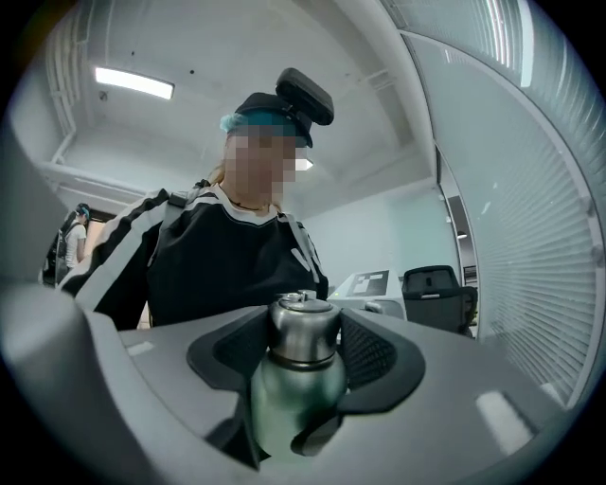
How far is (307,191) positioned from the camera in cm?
380.5

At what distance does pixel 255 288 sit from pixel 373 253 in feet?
7.913

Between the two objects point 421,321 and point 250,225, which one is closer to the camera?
point 250,225

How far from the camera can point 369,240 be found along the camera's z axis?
2391 mm

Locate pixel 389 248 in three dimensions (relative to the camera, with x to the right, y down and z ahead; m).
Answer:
(1.363, 0.148, 2.114)

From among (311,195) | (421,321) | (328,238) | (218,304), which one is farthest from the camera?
(311,195)

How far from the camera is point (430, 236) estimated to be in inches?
66.33

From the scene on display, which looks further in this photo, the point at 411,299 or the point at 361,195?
the point at 361,195

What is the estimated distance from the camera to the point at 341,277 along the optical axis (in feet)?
8.804

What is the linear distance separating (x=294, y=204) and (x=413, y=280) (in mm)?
3686

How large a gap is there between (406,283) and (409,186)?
2045mm

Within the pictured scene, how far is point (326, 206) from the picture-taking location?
10.748 feet

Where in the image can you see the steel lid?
(303, 331)

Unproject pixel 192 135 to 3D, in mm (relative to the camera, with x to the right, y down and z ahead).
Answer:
(-1916, -1766, 1741)

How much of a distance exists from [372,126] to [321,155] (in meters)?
1.119

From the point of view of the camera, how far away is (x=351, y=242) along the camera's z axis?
8.675ft

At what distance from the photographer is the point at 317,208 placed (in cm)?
346.6

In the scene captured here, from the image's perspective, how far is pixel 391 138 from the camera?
6.771 ft
